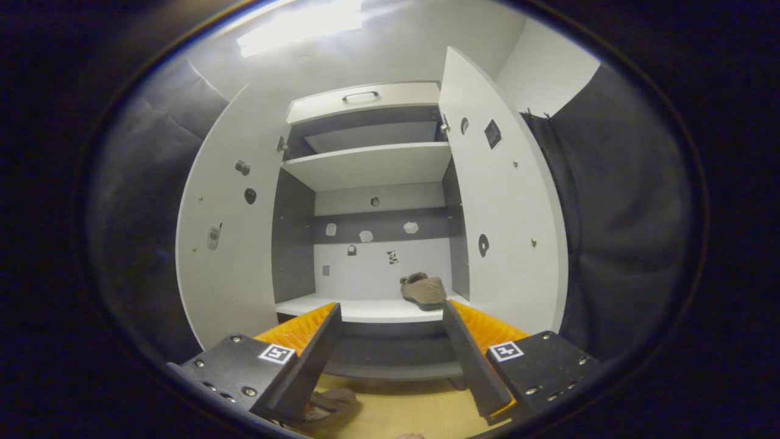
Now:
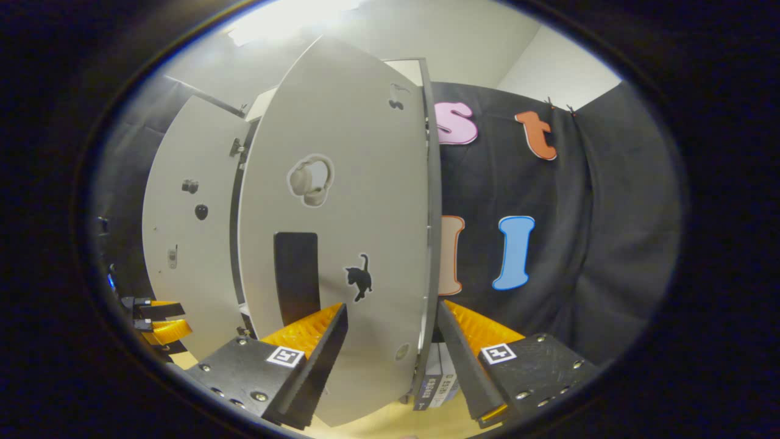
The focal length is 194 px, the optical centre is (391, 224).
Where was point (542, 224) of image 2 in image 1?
hidden
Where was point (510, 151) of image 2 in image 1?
hidden
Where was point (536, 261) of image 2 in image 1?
hidden
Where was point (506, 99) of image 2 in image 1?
hidden
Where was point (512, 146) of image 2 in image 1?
hidden
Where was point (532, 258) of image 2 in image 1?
hidden
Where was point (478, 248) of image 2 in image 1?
hidden
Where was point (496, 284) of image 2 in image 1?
hidden
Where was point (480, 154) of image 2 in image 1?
hidden
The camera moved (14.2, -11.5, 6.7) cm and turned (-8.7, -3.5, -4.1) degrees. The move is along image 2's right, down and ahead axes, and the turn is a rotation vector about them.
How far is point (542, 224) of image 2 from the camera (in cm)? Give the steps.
Same point in image 1: hidden, so can't triangulate
Estimated depth ≈ 57.3 cm
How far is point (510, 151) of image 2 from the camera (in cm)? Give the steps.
Same point in image 1: hidden, so can't triangulate
Estimated depth ≈ 58.5 cm
